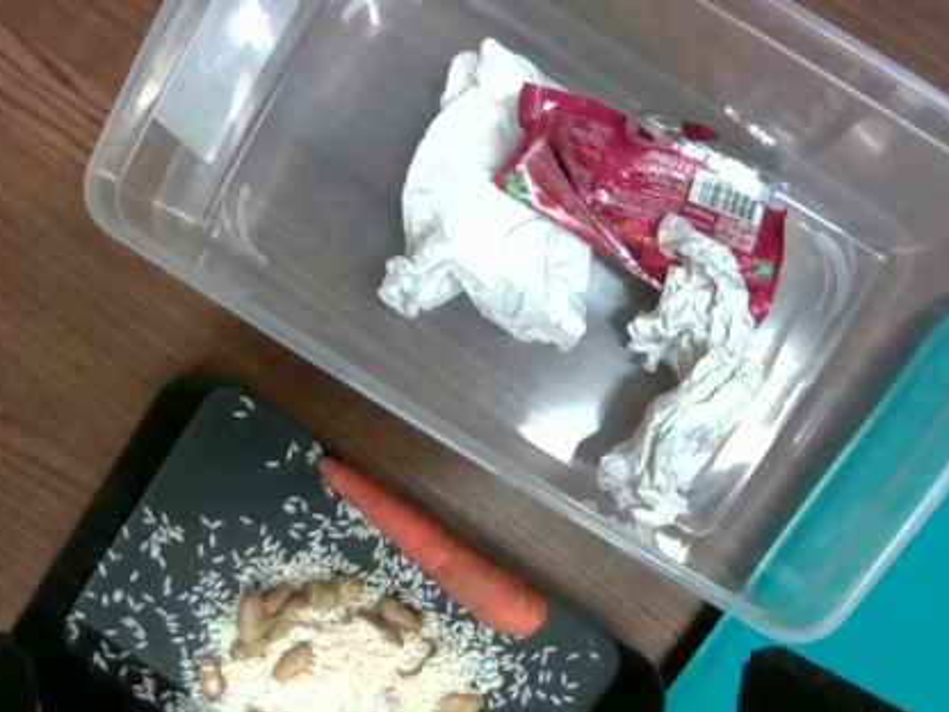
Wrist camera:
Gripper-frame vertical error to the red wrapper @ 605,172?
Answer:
2.7 centimetres up.
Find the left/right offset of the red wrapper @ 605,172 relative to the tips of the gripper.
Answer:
9.1 centimetres to the right.
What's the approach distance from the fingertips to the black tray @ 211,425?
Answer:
Approx. 26.1 centimetres.
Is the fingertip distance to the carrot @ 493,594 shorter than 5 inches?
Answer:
No.
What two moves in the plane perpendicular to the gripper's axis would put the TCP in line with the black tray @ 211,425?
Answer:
8.9 centimetres to the left, then 9.7 centimetres down.
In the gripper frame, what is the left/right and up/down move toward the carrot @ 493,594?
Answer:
4.9 centimetres to the right, then 15.5 centimetres down.
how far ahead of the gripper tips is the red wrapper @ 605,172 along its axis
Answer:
Approx. 25.1 centimetres.
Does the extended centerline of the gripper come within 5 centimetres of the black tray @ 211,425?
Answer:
No.
